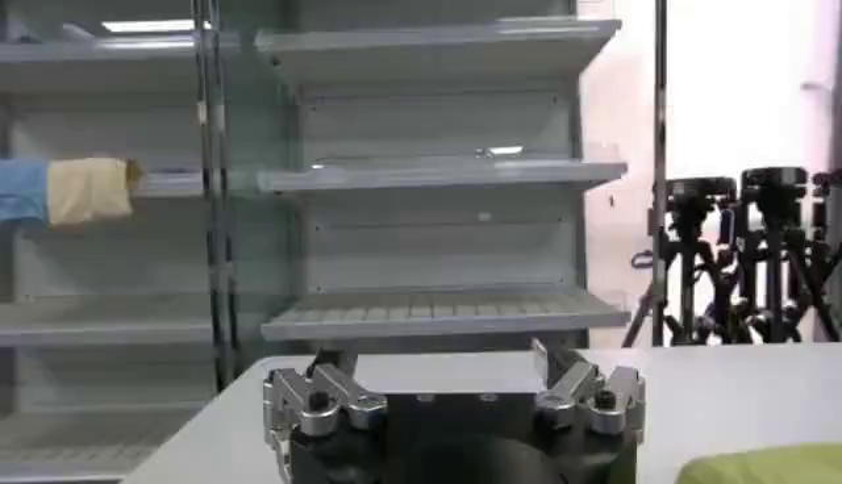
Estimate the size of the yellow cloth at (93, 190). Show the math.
Physical size ≈ 18.8 cm
Endpoints: (48, 194), (128, 187)
Apparent size = √((128 − 48)² + (194 − 187)²) = 80 px
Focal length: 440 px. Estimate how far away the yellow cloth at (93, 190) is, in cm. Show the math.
Distance from the camera = focal length × physical size ÷ apparent size = 440 × 18.8 ÷ 80 = 103.4 cm
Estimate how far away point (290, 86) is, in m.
1.337
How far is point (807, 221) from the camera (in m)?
1.408
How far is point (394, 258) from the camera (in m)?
1.406
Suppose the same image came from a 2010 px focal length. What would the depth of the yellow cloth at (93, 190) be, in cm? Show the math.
Distance from the camera = focal length × physical size ÷ apparent size = 2010 × 18.8 ÷ 80 = 472.4 cm
